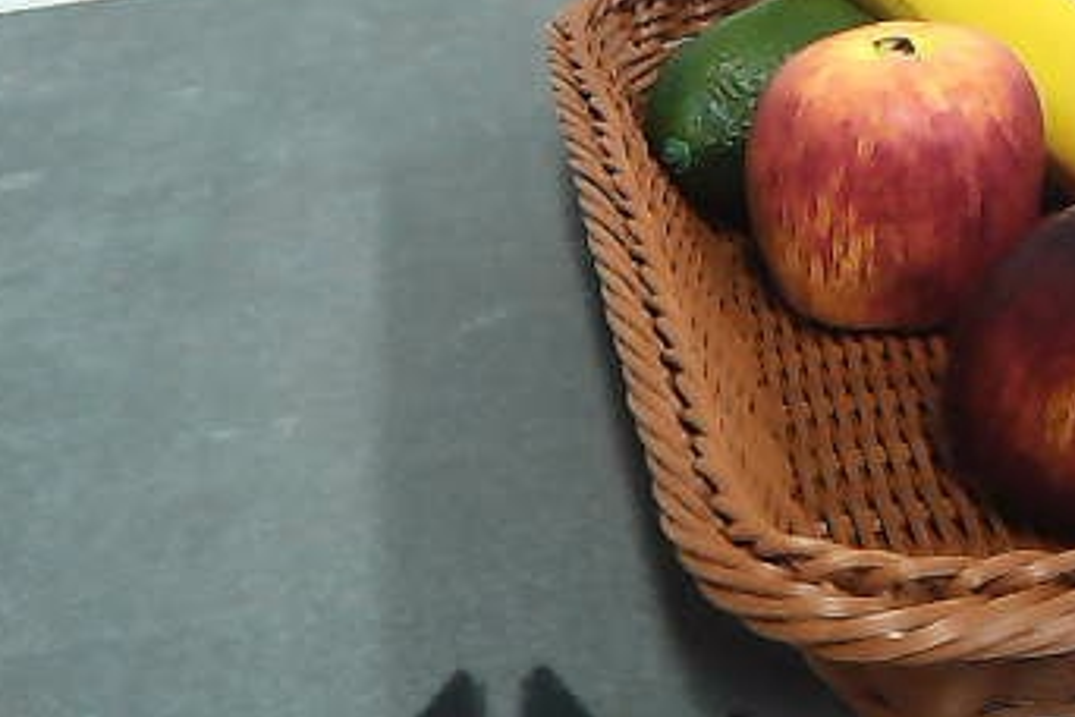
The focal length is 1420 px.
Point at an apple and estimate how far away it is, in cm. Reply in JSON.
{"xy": [897, 149], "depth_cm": 31.5}
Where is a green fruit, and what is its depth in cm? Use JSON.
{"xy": [715, 77], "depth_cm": 38.4}
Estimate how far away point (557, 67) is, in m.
0.396
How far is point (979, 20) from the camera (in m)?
0.378
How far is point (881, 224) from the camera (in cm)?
32.2
